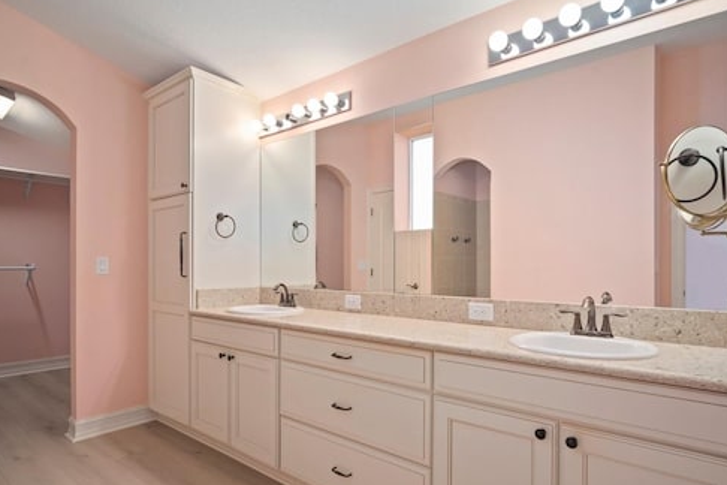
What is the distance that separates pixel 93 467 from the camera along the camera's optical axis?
2390 mm

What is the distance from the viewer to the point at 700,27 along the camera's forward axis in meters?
1.58

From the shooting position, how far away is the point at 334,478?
1.85 m

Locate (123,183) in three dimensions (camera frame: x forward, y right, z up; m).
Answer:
(3.14, -1.66, 0.40)

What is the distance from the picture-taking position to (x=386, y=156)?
8.30ft

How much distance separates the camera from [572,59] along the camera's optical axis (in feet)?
6.07

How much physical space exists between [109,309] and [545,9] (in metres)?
3.08

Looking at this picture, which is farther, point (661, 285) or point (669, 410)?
point (661, 285)

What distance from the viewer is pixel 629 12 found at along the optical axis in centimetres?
171

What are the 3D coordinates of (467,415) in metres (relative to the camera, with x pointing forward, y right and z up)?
(1.44, 0.35, -0.58)

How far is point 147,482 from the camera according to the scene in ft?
7.27

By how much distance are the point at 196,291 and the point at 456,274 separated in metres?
1.65

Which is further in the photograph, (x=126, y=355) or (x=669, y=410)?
(x=126, y=355)

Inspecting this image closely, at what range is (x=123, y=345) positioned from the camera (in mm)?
3078

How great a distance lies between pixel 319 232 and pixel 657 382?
2110 millimetres

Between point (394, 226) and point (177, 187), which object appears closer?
point (394, 226)

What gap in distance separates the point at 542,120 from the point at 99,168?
9.03 feet

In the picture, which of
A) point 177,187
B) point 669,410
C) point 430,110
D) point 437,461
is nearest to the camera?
point 669,410

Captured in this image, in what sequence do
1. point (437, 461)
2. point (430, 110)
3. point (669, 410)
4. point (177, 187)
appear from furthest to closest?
point (177, 187), point (430, 110), point (437, 461), point (669, 410)

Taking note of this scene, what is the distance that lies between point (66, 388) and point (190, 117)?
279 cm

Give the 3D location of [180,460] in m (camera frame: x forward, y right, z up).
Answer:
(2.48, -1.04, -1.24)

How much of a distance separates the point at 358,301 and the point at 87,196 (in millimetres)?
1916

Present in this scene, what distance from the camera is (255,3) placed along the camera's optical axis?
7.92 ft
